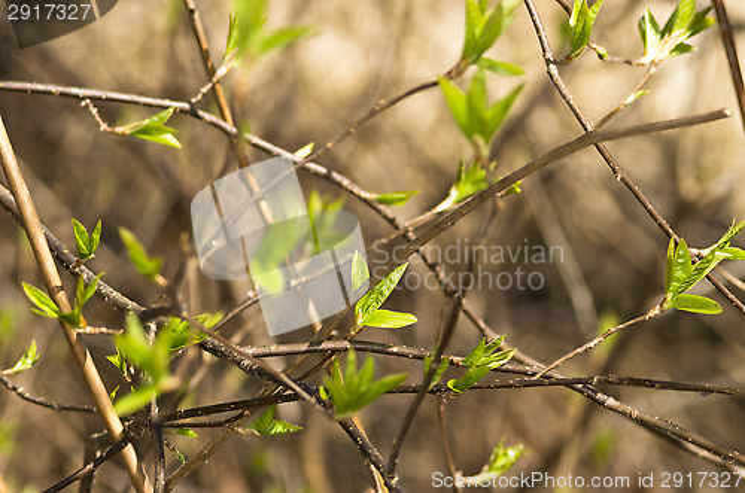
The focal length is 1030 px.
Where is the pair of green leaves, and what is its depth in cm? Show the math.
Position in the image: (477, 109)
Opposite edges: (444, 78), (495, 133)
Apparent size = sqrt((495 - 444)^2 + (133 - 78)^2) = 75 px
Real size: about 2.1 cm
Depth = focal length * real size / apparent size = 1030 * 2.1 / 75 = 28.8 cm
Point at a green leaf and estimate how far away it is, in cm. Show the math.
Position in the image: (358, 386)
Opposite edges: (331, 396), (406, 374)
Apparent size = sqrt((406 - 331)^2 + (396 - 374)^2) = 78 px
Real size: about 2.4 cm
Depth = focal length * real size / apparent size = 1030 * 2.4 / 78 = 31.7 cm
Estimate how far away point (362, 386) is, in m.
0.313
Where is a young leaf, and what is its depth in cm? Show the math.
Position in the image: (480, 364)
Opposite edges: (452, 389), (504, 337)
Apparent size = sqrt((504 - 452)^2 + (389 - 337)^2) = 74 px
Real size: about 2.5 cm
Depth = focal length * real size / apparent size = 1030 * 2.5 / 74 = 34.8 cm
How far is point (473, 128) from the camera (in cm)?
28.5
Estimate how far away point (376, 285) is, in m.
0.360
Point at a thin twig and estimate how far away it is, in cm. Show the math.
Position in the image: (599, 340)
Opposite edges: (534, 377), (659, 307)
Apparent size = sqrt((659 - 534)^2 + (377 - 307)^2) = 143 px
Real size: about 5.2 cm
Depth = focal length * real size / apparent size = 1030 * 5.2 / 143 = 37.5 cm
